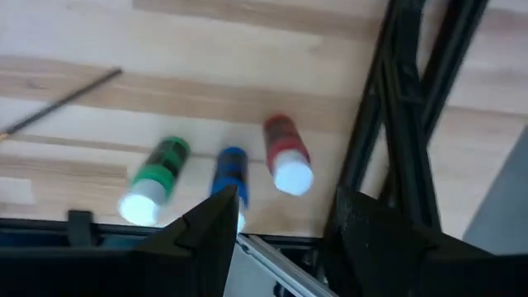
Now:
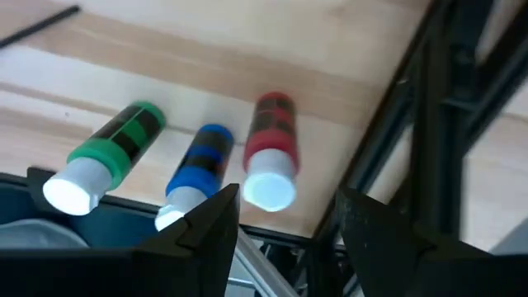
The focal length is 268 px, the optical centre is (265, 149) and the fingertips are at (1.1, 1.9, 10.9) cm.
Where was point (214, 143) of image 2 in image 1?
[235, 161]
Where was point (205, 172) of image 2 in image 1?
[236, 181]
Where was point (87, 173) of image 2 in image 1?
[151, 189]
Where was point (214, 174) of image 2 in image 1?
[243, 182]
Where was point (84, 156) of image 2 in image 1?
[145, 177]
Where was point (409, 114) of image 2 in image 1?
[380, 118]
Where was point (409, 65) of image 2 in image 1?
[373, 80]
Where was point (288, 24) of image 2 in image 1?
[280, 62]
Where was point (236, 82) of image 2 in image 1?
[245, 111]
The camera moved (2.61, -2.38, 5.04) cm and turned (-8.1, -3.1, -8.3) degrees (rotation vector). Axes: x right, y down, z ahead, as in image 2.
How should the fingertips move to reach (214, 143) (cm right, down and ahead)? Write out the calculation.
Same point in image 1: (235, 161)
Lens distortion: small
Without the rotation = (235, 161) rotated by (8.1, 3.1, 8.3) degrees = (251, 120)
Shift in x = 251 − 214 = 37 px
Pixels from centre = 251 − 265 = -14 px
Depth = (focal length × move right − pixels from centre × move ahead) ÷ shift = (268 × 2.61 − (-14) × 5.04) ÷ 37 = (699.48 − (-70.56)) ÷ 37 = 770.04 ÷ 37 = 20.8 cm
Right of the camera = (x − centre x) × depth ÷ focal length = (214 − 265) × 20.8 ÷ 268 = -4.0 cm
Down from the camera = (y − centre y) × depth ÷ focal length = (143 − 149) × 20.8 ÷ 268 = -0.5 cm
From the fingertips = (right, down, depth) − fingertips = (-4.0, -0.5, 20.8) − (1.1, 1.9, 10.9) = (-5.1, -2.4, 9.9) cm
Between the fingers? no
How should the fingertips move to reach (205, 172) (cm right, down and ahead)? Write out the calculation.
Same point in image 1: (236, 181)
Lens distortion: small
Without the rotation = (236, 181) rotated by (8.1, 3.1, 8.3) degrees = (249, 140)
Shift in x = 249 − 205 = 44 px
Pixels from centre = 249 − 265 = -16 px
Depth = (focal length × move right − pixels from centre × move ahead) ÷ shift = (268 × 2.61 − (-16) × 5.04) ÷ 44 = (699.48 − (-80.64)) ÷ 44 = 780.12 ÷ 44 = 17.7 cm
Right of the camera = (x − centre x) × depth ÷ focal length = (205 − 265) × 17.7 ÷ 268 = -4.0 cm
Down from the camera = (y − centre y) × depth ÷ focal length = (172 − 149) × 17.7 ÷ 268 = 1.5 cm
From the fingertips = (right, down, depth) − fingertips = (-4.0, 1.5, 17.7) − (1.1, 1.9, 10.9) = (-5.1, -0.4, 6.8) cm
Between the fingers? no
